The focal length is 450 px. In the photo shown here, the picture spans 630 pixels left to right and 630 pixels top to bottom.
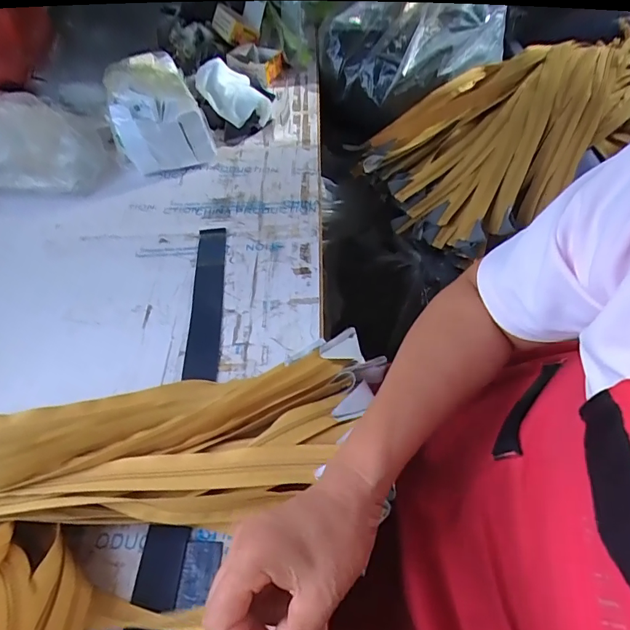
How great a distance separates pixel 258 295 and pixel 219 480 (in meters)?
0.248

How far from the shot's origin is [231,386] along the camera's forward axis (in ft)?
1.475

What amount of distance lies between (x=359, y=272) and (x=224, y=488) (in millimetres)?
591

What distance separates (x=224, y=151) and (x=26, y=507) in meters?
0.581

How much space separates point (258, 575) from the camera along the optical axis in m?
0.252

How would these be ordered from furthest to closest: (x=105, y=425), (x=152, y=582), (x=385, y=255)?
(x=385, y=255) > (x=105, y=425) > (x=152, y=582)

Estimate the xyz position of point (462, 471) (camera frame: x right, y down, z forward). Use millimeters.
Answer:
(136, 143, 408)

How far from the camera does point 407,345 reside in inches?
15.60

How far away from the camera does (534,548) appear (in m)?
0.326

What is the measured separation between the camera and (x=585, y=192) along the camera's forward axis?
281 millimetres

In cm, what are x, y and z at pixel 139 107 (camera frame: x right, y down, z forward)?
(-25.6, -30.3, 65.1)

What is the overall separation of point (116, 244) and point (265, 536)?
0.498 m

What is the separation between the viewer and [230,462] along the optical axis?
0.381 meters

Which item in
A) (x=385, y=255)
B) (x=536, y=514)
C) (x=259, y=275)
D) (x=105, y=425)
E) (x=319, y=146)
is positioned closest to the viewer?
(x=536, y=514)

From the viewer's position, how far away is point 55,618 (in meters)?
0.319

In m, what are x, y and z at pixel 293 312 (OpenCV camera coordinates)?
(-0.026, -0.003, 0.538)

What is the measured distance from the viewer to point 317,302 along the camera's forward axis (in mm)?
544

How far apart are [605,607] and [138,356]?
1.567 feet

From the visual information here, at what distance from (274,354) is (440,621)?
297 millimetres

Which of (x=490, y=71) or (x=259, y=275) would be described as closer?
(x=259, y=275)

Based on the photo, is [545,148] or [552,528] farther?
[545,148]

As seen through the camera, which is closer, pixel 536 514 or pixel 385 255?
pixel 536 514

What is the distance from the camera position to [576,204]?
28.6cm
